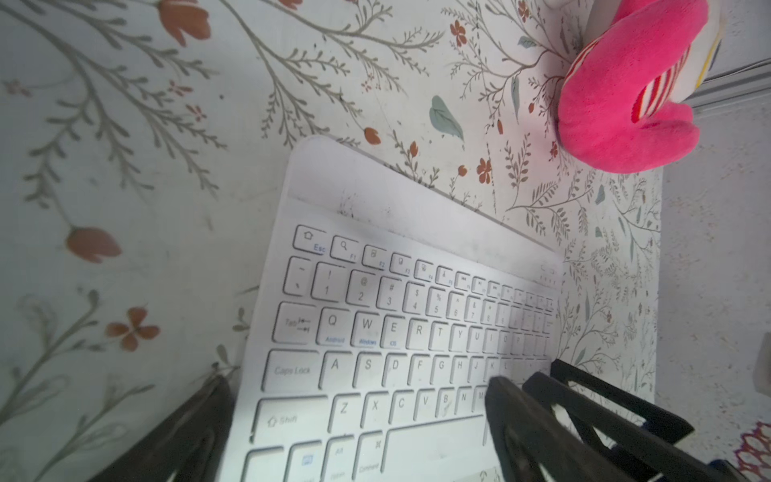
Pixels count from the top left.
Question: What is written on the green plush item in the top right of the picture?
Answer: The plush item in the top right is bright pink, not green, and no writing can be seen on it.

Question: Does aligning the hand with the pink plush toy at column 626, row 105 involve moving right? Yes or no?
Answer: Yes.

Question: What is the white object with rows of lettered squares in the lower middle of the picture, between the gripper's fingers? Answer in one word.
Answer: Keyboard

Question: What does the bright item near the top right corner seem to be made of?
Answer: It seems to be made of soft, fuzzy plush fabric.

